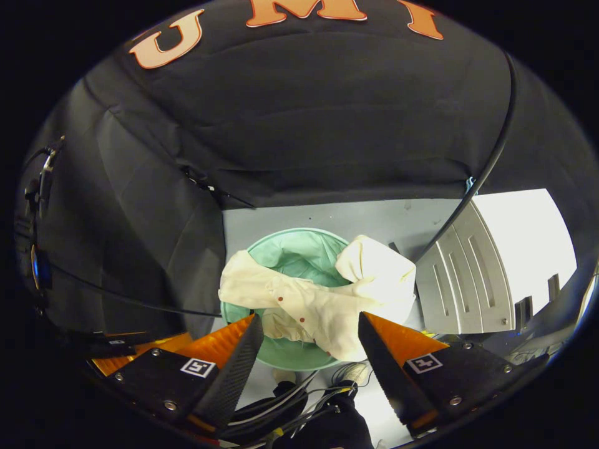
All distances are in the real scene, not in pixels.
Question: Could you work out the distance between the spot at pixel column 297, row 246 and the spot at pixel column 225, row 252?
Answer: Around 75.1 cm

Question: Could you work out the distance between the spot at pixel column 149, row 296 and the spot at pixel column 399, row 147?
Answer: Around 124.2 cm

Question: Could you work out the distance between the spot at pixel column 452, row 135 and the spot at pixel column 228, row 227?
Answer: Around 134.3 cm

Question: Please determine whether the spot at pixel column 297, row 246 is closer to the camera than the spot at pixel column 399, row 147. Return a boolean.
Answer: True

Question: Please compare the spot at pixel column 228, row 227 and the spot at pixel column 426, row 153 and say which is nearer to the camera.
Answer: The spot at pixel column 426, row 153

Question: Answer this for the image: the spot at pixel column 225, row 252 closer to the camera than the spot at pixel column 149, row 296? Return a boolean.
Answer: False

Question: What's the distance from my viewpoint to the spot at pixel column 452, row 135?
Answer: Around 58.8 cm

